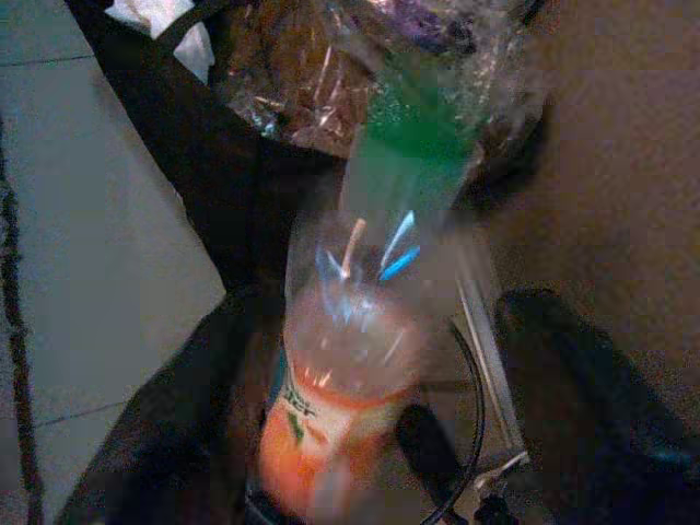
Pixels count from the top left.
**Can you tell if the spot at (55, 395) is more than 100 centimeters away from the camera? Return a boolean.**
False

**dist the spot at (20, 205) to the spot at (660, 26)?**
Roughly 79.9 centimeters.

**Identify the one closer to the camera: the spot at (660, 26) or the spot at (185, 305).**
The spot at (660, 26).

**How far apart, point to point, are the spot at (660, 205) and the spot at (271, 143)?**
Roughly 36.2 centimeters.

